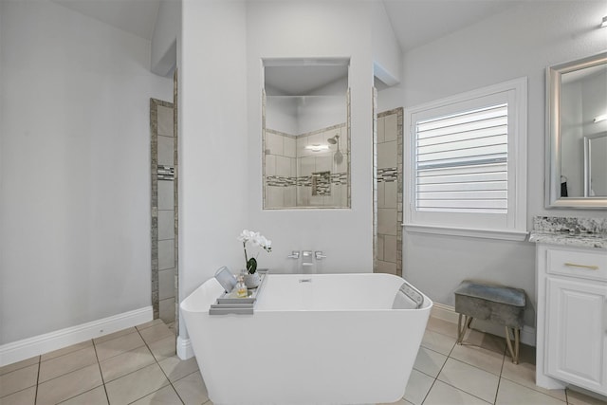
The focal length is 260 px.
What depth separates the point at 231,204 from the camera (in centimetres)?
222

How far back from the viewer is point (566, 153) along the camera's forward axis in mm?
1858

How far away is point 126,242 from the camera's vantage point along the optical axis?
7.86 feet

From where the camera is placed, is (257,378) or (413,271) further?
(413,271)

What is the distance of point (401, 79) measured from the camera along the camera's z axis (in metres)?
2.77

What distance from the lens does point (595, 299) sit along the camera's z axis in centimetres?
146

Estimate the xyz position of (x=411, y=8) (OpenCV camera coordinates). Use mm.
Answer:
(975, -1761, 2379)

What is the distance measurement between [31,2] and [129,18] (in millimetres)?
616

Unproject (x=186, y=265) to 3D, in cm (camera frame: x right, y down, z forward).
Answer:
(-87, 47, 195)

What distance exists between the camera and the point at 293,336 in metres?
1.42

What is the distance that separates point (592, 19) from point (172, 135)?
136 inches

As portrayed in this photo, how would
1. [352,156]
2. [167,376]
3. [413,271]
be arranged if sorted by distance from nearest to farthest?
[167,376] → [352,156] → [413,271]

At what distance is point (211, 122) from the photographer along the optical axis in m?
2.09

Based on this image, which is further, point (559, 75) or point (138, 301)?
point (138, 301)

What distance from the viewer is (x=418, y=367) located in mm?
1847

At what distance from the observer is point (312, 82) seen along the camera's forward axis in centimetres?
238

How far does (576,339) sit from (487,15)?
246 centimetres

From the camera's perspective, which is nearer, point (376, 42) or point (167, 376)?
point (167, 376)

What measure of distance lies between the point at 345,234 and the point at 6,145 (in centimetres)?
258

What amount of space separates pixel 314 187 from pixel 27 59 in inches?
92.3

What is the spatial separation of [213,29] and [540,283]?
2929 millimetres

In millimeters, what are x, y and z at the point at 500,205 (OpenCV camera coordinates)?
(1632, 24, 2178)

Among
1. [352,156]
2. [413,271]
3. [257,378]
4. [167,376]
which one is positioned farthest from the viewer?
[413,271]
